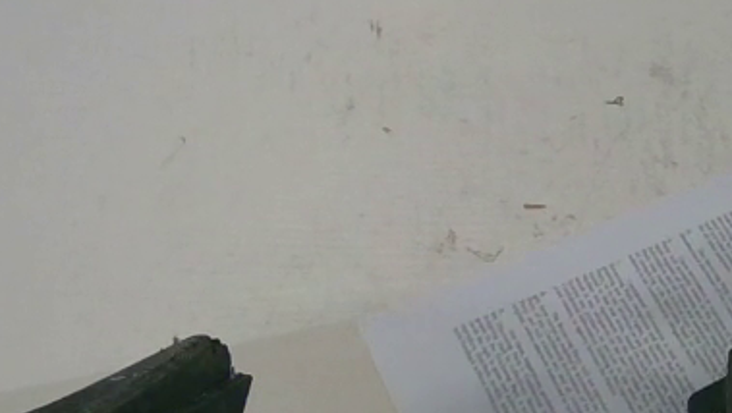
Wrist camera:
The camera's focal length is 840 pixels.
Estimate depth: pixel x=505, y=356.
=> 42.6 cm
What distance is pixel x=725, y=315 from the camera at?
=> 42.7 cm
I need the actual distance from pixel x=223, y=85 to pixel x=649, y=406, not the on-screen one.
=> 30.8 cm
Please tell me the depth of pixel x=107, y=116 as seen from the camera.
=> 51.6 cm
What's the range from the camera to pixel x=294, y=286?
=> 45.4 cm
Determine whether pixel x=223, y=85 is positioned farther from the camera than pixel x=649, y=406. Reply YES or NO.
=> YES
